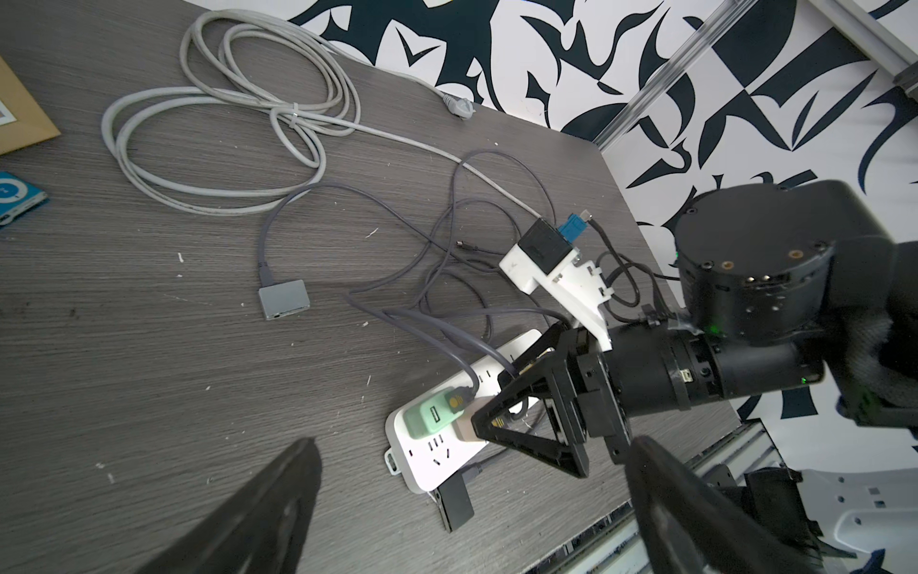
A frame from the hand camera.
**Dragging the grey box seen at (285, 300) to the right in the image: toward the centre or away from the centre?
(1) away from the centre (2) toward the centre**
(2)

**Is the grey box seen at (285, 300)'s pixel x-coordinate greater than half the image width?
(1) yes (2) no**
(2)

